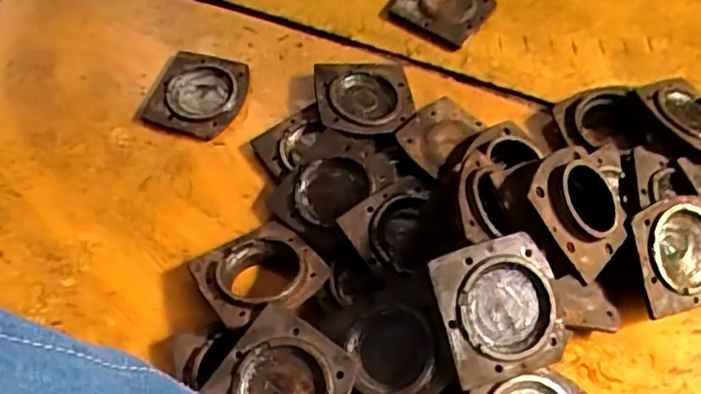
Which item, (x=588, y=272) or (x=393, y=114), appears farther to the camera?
(x=393, y=114)

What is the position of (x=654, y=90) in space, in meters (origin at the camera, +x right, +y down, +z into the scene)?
(0.536, -0.187, 1.119)

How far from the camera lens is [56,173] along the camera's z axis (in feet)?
3.999

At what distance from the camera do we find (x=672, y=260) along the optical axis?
89.5 cm

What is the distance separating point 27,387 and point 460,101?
3.684 feet

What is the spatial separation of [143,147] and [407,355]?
81.4 cm

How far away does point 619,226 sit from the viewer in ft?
2.808

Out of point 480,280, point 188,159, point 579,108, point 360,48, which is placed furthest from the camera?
point 360,48

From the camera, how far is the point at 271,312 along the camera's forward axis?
85.7cm

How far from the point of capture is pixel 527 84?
4.112 feet

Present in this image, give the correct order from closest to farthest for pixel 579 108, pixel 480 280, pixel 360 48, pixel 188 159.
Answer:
pixel 480 280
pixel 579 108
pixel 188 159
pixel 360 48

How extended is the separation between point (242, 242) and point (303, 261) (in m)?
0.107

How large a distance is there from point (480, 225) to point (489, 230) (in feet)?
0.051

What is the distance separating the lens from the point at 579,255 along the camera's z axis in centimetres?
80.3

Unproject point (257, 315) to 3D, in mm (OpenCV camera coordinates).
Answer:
(-124, 159, 853)

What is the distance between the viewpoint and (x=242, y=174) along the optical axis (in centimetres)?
119.0

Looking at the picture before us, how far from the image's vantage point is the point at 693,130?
1.061 metres

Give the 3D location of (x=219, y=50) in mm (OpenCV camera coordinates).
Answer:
(-476, -536, 2316)

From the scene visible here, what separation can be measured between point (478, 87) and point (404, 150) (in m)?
0.281

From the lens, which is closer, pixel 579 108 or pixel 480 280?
pixel 480 280

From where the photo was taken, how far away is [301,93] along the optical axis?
143.5 cm

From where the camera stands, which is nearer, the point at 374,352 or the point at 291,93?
the point at 374,352

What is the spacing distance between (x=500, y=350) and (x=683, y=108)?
0.615 meters
